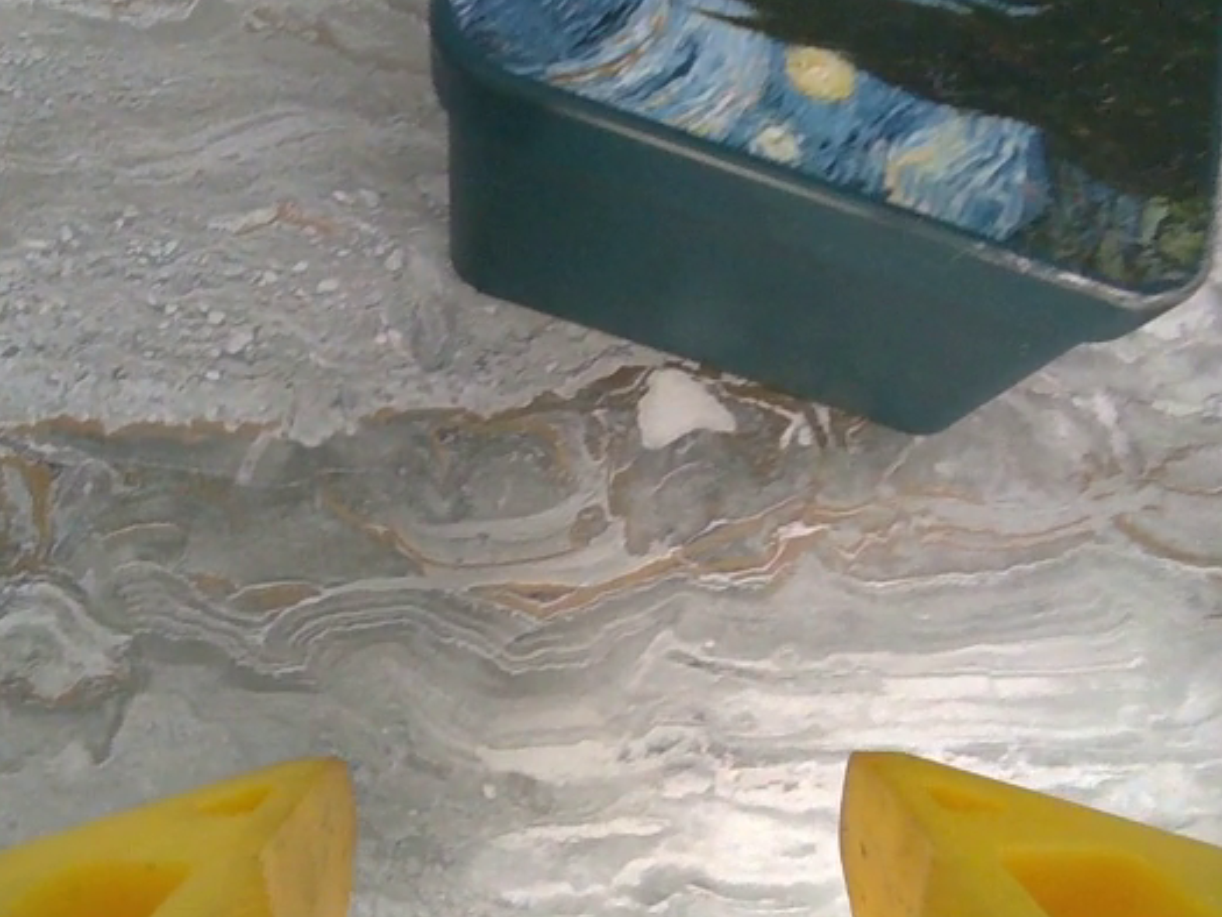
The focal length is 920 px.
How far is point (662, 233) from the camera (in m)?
0.159
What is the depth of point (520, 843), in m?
0.175
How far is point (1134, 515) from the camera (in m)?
0.213
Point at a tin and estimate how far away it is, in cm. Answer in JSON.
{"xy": [804, 278], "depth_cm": 15.9}
